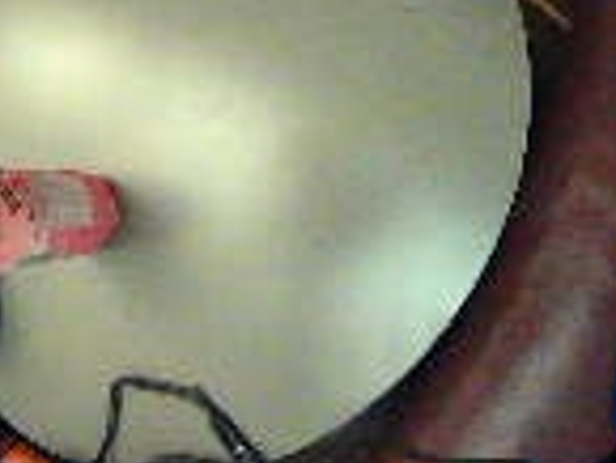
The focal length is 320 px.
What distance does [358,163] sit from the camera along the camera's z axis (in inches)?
7.11

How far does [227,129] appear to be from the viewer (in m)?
0.187

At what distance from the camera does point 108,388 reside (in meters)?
0.217

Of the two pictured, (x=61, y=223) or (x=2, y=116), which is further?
(x=2, y=116)

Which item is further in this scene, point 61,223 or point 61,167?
point 61,167

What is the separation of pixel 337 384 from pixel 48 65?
1.097ft

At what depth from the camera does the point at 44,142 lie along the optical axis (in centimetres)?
20.3

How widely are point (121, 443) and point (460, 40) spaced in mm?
402

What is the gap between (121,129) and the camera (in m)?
0.196

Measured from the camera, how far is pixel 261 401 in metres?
0.202

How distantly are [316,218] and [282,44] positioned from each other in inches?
4.10

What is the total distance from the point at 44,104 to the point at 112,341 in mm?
214

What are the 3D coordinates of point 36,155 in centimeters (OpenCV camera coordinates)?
(-22.2, -7.4, 20.5)

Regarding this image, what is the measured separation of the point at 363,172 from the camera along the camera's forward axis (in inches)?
7.11

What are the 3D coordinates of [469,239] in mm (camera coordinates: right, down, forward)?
(90, 3, 176)

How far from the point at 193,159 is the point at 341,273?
0.375 ft

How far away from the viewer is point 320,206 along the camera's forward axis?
0.185 metres

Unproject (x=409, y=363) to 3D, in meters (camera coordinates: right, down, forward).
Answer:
(0.064, 0.076, 0.184)

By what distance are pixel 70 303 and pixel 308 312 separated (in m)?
0.201

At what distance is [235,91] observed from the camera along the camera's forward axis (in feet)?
0.603
